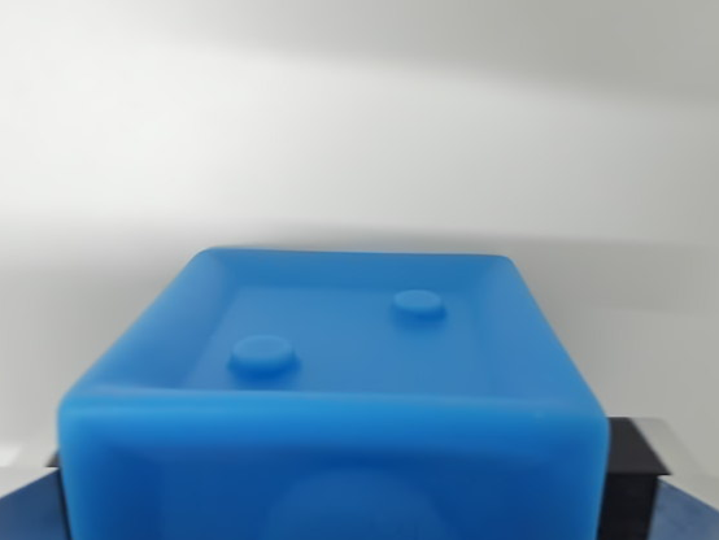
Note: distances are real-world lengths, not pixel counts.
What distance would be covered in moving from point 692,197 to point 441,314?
4.7 centimetres

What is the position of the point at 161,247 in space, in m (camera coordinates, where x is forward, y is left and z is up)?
(0.113, 0.034, 0.004)

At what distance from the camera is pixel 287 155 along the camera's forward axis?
10.7 centimetres

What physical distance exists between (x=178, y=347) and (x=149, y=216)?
34 mm

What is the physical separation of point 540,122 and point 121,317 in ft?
0.258

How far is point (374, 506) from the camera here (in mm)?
76

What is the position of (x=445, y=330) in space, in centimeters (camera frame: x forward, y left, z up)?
(9.4, -1.2, -0.9)

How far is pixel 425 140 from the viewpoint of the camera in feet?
0.348

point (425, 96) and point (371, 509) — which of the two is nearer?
point (371, 509)

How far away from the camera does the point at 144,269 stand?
0.114 meters

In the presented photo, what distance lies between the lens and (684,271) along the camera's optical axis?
11.1cm

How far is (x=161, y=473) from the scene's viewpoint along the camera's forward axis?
0.075 m

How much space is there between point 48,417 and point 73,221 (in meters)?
0.038

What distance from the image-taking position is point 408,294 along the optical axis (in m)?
0.100

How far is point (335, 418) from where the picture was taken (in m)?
0.073

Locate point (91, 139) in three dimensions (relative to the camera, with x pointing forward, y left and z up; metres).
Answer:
(0.108, 0.043, 0.021)

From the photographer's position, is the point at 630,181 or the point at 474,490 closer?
the point at 474,490

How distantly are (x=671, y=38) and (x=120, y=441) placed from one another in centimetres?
9.6

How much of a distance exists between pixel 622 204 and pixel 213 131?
6.8 centimetres

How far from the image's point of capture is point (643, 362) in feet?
0.382

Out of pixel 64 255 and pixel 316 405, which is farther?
pixel 64 255
